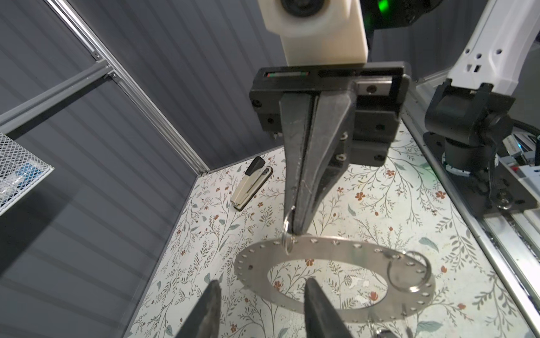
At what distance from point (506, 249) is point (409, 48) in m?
0.47

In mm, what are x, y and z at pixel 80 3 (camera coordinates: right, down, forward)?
(-519, -421, 559)

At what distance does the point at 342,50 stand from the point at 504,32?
0.931ft

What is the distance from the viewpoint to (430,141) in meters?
0.45

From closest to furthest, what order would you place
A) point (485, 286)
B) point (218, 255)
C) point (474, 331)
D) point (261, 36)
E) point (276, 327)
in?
point (474, 331)
point (485, 286)
point (276, 327)
point (218, 255)
point (261, 36)

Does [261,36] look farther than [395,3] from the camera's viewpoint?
Yes

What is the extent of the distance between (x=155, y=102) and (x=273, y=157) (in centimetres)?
46.0

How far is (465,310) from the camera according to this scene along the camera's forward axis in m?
0.28

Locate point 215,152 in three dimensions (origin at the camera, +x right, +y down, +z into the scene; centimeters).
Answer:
(-22.6, -6.1, 86.2)

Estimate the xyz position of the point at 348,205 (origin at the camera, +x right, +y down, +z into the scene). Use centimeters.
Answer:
(16.2, 7.1, 45.3)

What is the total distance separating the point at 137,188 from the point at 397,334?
70.0 cm

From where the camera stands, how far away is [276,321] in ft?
1.20

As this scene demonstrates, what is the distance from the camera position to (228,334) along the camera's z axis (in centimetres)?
38.8

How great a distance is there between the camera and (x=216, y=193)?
0.72 metres

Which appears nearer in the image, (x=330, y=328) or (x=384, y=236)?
(x=330, y=328)

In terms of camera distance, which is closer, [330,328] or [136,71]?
[330,328]

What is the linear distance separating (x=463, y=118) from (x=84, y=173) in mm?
777

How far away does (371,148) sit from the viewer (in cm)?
15.9

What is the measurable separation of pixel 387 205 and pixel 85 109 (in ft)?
2.54

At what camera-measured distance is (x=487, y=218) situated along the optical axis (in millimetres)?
331

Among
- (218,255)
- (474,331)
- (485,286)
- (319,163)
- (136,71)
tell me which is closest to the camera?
(319,163)

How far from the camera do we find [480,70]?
286 mm

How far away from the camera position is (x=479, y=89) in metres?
0.29
